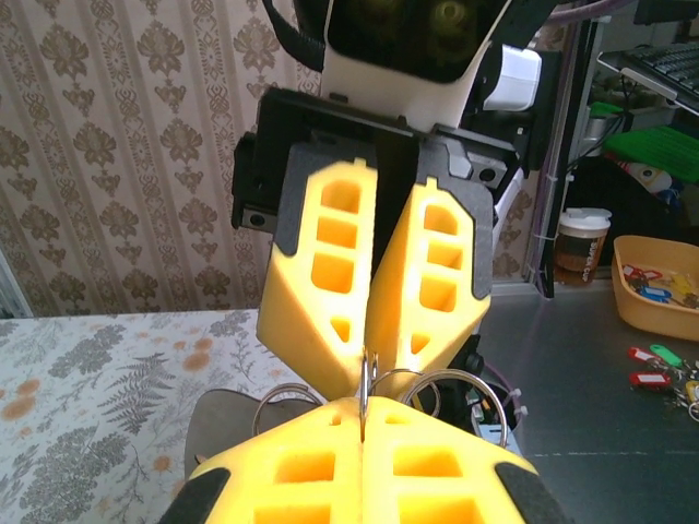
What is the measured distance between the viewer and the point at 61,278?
81.1cm

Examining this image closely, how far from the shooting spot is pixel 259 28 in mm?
608

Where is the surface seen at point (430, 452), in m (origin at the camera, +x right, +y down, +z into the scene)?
(0.013, 0.032, 0.072)

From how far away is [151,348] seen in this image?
0.688 meters

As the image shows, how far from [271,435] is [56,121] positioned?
0.789 metres

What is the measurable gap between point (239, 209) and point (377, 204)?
0.055 metres

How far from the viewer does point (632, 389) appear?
0.584m

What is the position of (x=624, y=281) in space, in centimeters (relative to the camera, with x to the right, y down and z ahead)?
(44.9, 3.1, 69.9)

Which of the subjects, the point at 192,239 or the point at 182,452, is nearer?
the point at 182,452

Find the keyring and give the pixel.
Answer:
[458, 373]

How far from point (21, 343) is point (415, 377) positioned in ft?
2.761

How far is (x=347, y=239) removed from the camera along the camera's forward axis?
11.8 cm

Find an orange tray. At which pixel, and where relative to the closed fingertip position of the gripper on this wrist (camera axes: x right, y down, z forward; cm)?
[661, 289], offset (56.6, 1.6, 68.2)

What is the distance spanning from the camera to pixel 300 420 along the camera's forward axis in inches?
3.14

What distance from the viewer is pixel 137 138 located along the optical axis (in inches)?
26.88

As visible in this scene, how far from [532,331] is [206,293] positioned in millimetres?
601

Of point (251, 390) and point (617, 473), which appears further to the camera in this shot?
point (251, 390)

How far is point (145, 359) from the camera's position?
2.190 ft

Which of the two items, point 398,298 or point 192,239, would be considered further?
point 192,239
